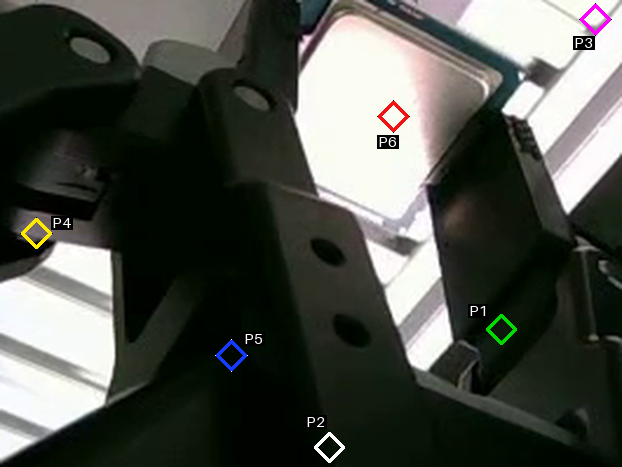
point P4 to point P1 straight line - 6 cm
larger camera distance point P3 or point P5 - point P3
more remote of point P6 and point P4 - point P6
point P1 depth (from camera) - 13 cm
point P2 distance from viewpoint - 7 cm
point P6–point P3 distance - 16 cm
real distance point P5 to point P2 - 2 cm
